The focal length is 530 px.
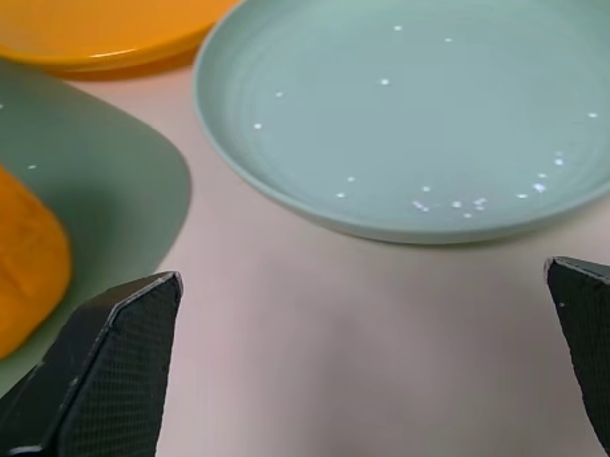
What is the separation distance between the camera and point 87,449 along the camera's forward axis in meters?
0.06

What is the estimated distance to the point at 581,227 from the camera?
0.18 metres

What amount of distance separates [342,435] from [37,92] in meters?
0.23

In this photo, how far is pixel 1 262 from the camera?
14.9 centimetres

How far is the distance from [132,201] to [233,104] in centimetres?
6.5

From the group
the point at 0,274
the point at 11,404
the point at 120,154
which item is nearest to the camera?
the point at 11,404

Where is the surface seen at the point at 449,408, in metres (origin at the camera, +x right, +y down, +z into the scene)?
(0.041, 0.051, 0.146)

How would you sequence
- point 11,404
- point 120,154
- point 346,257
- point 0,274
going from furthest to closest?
point 120,154
point 346,257
point 0,274
point 11,404

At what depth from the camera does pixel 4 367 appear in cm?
17.0

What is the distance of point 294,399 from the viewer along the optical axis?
15.5 cm

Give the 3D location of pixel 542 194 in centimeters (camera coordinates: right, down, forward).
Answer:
(8.5, -1.2, 18.8)

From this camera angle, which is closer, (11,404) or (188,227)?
(11,404)

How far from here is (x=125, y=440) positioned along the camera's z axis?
0.07 metres

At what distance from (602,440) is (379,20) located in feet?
0.78

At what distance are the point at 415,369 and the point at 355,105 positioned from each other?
0.13 m

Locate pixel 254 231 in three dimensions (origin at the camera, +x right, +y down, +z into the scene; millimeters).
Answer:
(-19, 1, 200)

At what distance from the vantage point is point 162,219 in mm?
208

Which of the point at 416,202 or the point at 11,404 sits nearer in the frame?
the point at 11,404

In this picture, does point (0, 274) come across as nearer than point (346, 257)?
Yes

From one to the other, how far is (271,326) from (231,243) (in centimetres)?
4.0

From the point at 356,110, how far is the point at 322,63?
0.04m

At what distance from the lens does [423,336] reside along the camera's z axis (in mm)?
163

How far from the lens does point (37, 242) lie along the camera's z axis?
6.37 inches
